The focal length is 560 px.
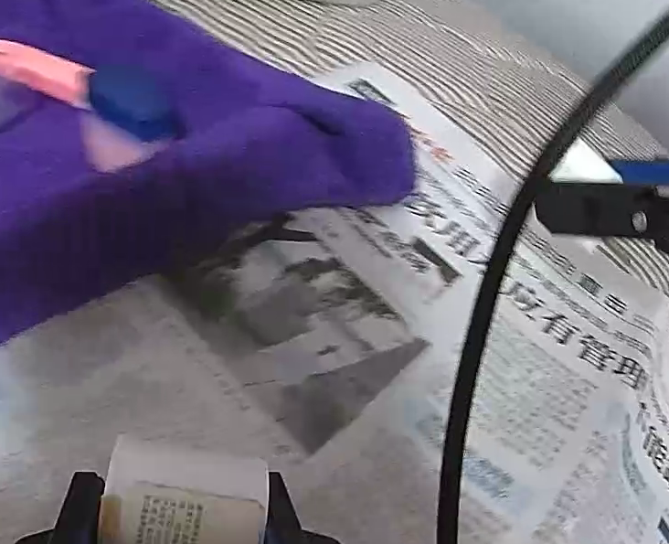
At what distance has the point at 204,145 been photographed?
15.1cm

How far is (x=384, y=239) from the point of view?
0.206 meters

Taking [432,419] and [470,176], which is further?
[470,176]

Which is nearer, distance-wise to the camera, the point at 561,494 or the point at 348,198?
the point at 561,494

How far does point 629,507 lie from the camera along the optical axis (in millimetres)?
166

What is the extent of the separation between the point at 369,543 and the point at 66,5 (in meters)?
0.255

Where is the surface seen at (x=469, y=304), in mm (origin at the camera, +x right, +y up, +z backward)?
(49, -10, -200)

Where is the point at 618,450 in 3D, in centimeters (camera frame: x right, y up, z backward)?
(10.1, -5.4, -16.8)

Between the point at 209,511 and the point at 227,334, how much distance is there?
0.236 ft

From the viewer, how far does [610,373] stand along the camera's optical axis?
0.618ft

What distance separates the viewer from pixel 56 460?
119 millimetres

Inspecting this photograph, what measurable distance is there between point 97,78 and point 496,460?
0.170 metres

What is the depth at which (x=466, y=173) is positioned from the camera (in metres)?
0.249

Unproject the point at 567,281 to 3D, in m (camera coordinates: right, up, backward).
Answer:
(0.100, -0.001, -0.225)

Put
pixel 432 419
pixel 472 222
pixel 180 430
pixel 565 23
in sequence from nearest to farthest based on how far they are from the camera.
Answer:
pixel 180 430, pixel 432 419, pixel 472 222, pixel 565 23

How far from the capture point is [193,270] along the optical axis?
0.558 ft

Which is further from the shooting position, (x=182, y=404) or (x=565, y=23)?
(x=565, y=23)

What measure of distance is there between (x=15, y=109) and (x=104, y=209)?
96 mm

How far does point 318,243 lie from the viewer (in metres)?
0.194

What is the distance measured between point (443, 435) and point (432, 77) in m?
0.226

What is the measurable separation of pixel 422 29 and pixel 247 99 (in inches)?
9.53

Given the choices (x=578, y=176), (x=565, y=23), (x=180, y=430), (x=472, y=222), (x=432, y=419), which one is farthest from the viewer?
(x=565, y=23)

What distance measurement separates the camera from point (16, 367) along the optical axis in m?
0.130
